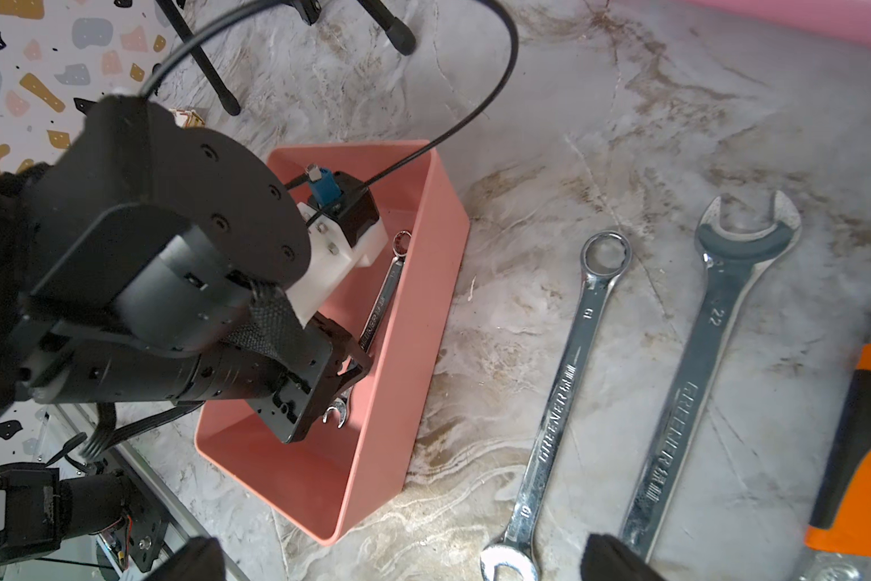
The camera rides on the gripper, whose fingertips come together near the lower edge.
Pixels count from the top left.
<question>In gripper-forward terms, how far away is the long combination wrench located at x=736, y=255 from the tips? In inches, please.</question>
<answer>Approximately 5.6 inches</answer>
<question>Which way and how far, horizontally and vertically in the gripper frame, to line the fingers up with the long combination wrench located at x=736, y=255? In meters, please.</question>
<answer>Right: 0.179 meters, then up: 0.032 meters</answer>
